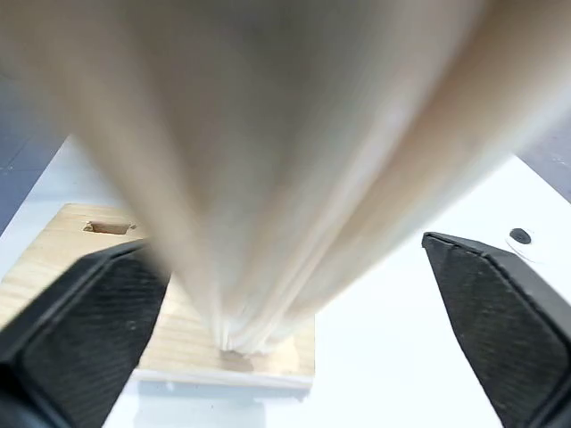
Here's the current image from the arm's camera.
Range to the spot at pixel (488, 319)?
I'd estimate 0.069m.

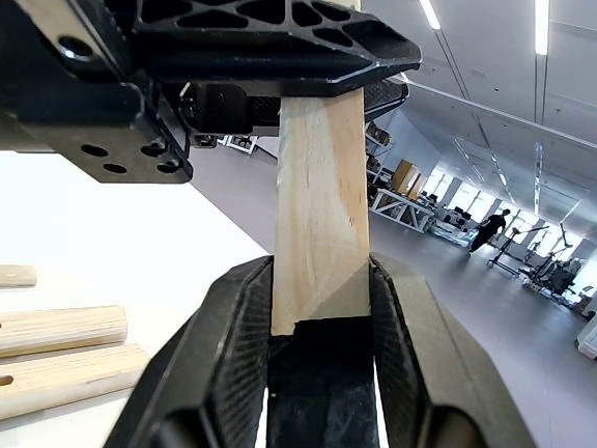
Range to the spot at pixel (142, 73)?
I'd estimate 0.090m.

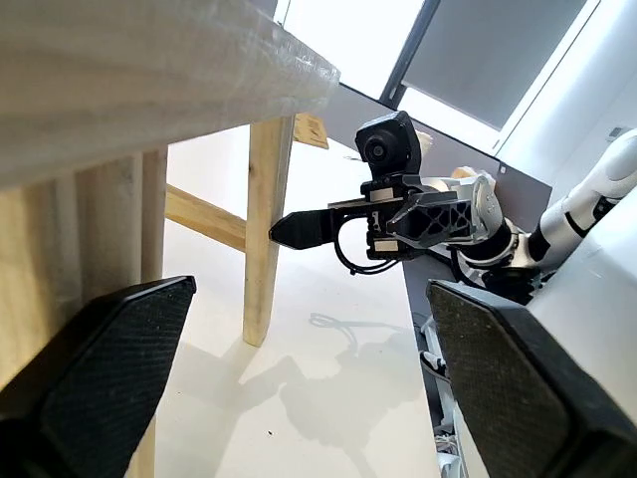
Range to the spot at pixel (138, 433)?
I'd estimate 0.071m.

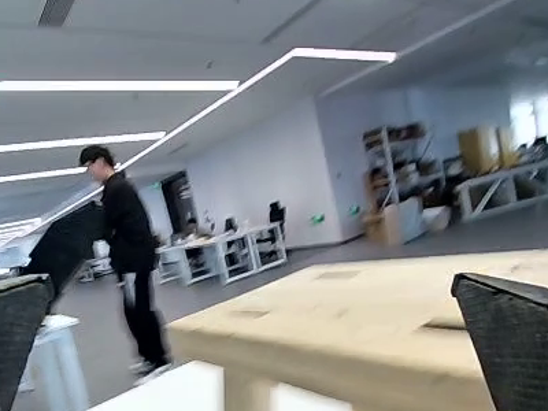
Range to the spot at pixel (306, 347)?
I'd estimate 0.152m.

